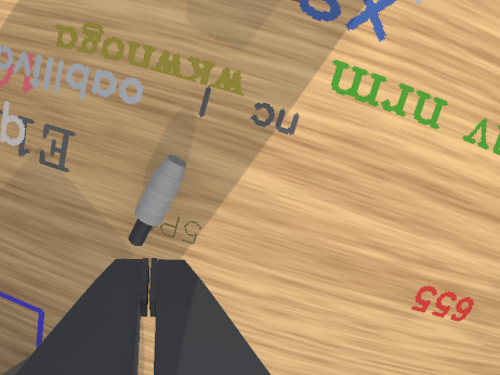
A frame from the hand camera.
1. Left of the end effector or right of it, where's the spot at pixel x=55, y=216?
left
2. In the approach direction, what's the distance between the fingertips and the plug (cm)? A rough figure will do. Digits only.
2
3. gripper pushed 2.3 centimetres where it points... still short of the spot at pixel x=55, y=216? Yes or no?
Yes.
